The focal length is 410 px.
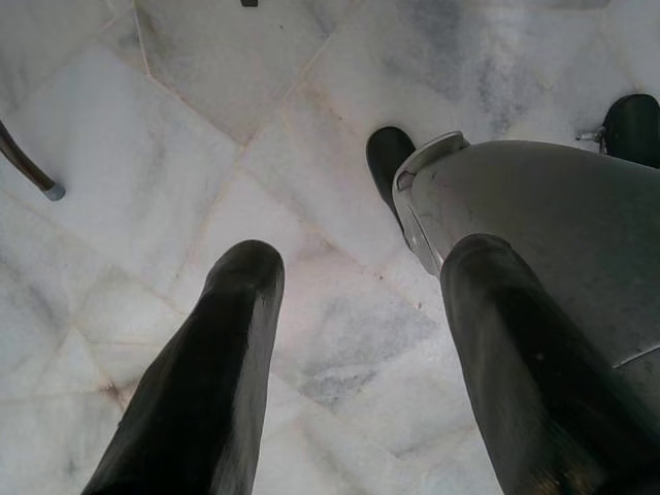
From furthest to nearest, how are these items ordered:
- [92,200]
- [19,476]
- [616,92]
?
[19,476], [92,200], [616,92]

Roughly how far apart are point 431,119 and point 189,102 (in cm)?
33.6

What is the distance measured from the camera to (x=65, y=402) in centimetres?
73.6

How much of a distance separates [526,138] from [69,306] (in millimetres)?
748

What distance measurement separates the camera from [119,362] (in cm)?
70.3

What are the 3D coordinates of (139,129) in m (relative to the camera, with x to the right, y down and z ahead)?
(-0.277, -0.175, 0.592)

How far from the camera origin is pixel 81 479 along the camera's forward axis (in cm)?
78.2

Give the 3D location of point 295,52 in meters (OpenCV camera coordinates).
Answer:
(-0.050, -0.265, 0.551)

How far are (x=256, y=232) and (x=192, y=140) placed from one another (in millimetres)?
159

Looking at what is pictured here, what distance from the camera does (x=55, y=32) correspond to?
22.12 inches

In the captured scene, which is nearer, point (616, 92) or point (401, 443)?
point (616, 92)

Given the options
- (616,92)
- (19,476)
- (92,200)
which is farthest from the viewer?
(19,476)

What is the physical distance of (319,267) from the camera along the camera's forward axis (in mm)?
630

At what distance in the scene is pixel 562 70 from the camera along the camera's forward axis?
21.10 inches

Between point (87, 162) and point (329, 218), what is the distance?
1.210ft

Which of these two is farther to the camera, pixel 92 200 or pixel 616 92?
pixel 92 200

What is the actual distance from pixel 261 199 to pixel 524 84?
1.278 feet

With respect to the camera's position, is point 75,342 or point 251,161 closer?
point 251,161

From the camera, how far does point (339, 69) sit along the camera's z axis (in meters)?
0.554

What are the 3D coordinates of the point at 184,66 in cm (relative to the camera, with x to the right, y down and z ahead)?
(-20.3, -25.3, 56.4)

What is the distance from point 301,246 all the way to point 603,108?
1.470ft

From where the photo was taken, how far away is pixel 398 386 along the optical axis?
0.670 meters

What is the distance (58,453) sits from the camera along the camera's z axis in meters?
0.769
